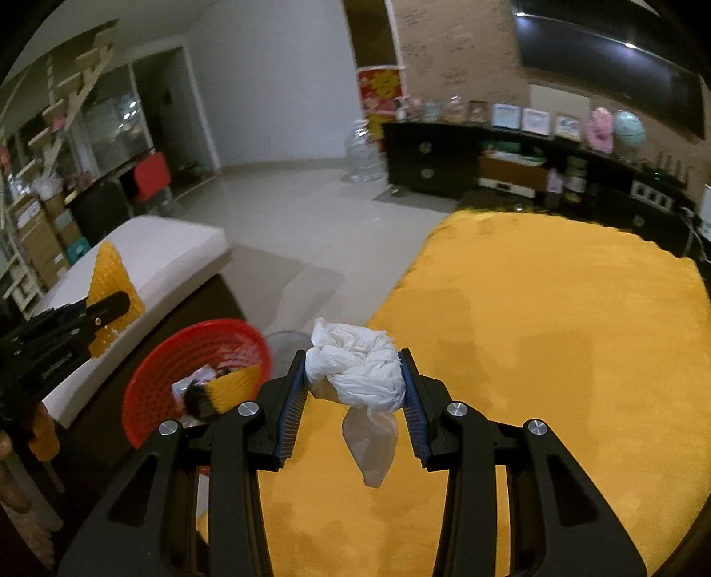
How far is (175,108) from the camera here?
109.94 inches

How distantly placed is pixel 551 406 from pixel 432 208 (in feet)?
4.201

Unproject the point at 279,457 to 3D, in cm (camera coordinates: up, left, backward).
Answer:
(-4.4, 2.0, -6.2)

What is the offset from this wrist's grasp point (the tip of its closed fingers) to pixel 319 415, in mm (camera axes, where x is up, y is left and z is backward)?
(-75, 32, -98)

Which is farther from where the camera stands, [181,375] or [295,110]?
[295,110]

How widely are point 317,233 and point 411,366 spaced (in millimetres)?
1279

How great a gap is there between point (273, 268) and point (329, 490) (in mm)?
1067

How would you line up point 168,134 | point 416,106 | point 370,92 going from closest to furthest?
1. point 416,106
2. point 370,92
3. point 168,134

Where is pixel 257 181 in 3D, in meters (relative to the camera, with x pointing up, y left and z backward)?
(1.025, 0.898, -2.298)

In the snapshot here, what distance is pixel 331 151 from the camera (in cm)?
209.9

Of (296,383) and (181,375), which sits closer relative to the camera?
(296,383)

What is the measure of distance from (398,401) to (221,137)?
371.5 centimetres

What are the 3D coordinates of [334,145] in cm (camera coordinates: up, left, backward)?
(121.2, 16.2, -203.7)

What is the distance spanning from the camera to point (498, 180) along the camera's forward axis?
1129 millimetres

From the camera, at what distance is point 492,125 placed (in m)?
0.981

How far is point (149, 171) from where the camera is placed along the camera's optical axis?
165.1 centimetres

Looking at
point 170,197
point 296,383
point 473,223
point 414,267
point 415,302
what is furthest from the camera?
point 170,197

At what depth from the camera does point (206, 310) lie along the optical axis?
0.577 metres

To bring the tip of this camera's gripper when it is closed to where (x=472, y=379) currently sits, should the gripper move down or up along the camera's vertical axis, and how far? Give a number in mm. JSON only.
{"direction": "down", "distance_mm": 46}

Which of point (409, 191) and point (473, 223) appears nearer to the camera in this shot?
point (473, 223)

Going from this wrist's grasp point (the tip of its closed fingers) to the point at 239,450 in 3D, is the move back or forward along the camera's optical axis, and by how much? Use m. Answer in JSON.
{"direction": "back", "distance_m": 0.073}

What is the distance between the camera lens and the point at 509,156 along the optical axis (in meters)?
1.035

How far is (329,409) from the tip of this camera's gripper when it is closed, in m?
0.126

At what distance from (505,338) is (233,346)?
339 millimetres

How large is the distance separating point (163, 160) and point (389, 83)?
6.464 feet

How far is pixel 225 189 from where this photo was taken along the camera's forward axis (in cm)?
242.1

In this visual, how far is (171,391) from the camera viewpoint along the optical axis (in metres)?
0.308
